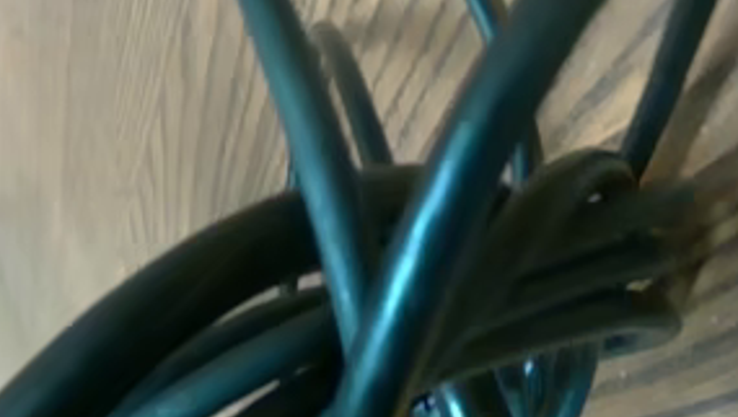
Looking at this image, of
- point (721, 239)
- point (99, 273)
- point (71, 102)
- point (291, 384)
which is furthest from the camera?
point (99, 273)

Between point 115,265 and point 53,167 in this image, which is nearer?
point 115,265

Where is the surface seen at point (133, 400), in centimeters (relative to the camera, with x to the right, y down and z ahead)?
(-2.3, 1.9, 8.3)

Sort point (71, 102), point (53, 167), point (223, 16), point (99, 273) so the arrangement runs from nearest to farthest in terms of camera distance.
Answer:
point (223, 16) < point (71, 102) < point (99, 273) < point (53, 167)

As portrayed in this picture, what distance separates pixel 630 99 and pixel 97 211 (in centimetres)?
36.8

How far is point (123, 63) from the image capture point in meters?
0.343

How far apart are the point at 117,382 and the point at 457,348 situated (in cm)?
3.3

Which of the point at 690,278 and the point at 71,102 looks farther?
the point at 71,102

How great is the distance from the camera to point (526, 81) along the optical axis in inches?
2.49

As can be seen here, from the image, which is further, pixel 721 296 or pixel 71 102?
pixel 71 102

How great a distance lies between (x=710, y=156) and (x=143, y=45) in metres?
0.244

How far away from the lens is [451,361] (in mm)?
87

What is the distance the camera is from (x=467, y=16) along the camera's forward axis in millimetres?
152

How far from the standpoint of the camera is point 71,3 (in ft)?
1.261

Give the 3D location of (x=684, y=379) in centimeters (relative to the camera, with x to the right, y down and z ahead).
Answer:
(4.9, 2.7, 12.9)

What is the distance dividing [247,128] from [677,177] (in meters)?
0.153

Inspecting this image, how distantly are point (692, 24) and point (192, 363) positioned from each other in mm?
74

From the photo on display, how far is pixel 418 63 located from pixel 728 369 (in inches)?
3.26

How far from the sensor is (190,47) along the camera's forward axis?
0.273 metres

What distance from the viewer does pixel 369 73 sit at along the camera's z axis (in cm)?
18.6

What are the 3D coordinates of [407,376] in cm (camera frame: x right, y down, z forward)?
(0.3, 1.4, 6.8)

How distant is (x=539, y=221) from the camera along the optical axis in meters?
0.089

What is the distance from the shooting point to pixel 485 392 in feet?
0.350
